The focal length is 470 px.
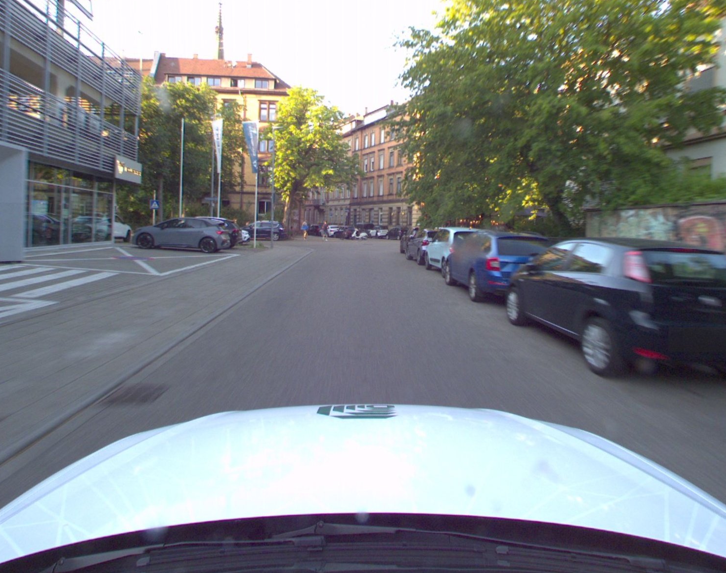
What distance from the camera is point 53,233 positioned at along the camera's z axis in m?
17.8

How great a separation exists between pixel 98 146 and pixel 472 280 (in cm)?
1690

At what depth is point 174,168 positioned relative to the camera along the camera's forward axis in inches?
1086

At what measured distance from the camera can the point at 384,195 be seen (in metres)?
61.3

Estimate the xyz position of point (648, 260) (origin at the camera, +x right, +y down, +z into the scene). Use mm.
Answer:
(2955, -288, 5029)

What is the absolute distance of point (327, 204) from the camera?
78438 mm

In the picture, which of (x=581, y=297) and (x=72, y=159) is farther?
(x=72, y=159)

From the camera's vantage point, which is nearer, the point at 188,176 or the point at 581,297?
the point at 581,297

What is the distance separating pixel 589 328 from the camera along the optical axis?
18.1 feet

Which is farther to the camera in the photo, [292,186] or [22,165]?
[292,186]

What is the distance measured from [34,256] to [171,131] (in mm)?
14979

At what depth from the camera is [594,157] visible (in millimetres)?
15383

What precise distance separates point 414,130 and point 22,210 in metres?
12.5

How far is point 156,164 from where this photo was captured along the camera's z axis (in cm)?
2650

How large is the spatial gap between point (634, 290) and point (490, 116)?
39.2ft

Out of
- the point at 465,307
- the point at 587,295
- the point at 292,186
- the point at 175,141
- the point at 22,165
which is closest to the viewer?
the point at 587,295

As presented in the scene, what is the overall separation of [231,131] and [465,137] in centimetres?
2993

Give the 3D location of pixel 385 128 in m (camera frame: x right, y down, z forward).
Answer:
(0.81, -5.93, 17.37)

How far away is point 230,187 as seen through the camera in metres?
42.4

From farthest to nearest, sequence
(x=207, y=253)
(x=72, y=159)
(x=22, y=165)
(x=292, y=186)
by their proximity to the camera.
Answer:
(x=292, y=186)
(x=207, y=253)
(x=72, y=159)
(x=22, y=165)

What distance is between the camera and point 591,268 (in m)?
5.74

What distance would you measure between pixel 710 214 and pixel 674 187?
3247 mm

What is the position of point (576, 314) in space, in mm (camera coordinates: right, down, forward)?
(2519, 296, 5782)
